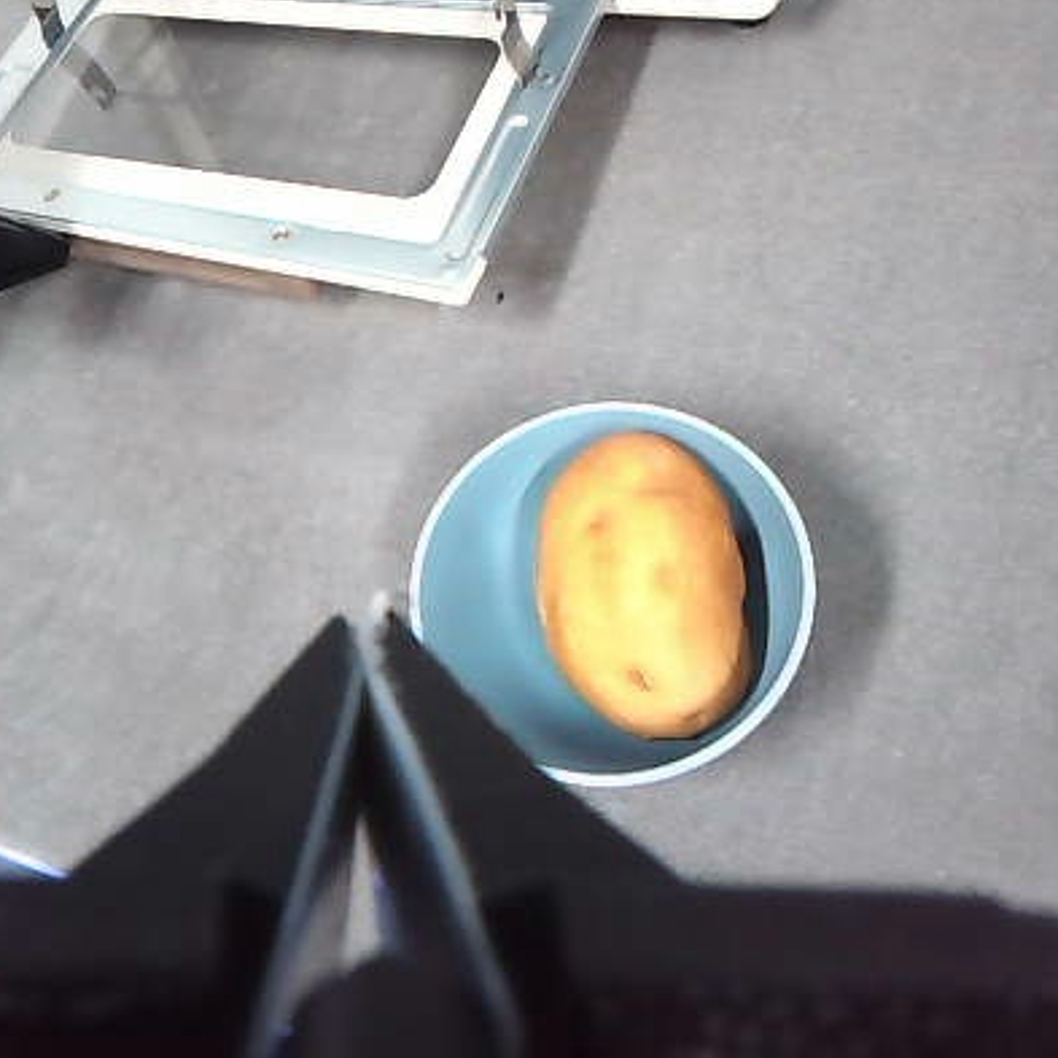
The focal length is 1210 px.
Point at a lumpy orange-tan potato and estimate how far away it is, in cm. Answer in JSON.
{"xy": [647, 582], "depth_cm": 35.7}
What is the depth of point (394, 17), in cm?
53.9
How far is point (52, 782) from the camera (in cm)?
46.1
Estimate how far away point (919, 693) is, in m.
0.376
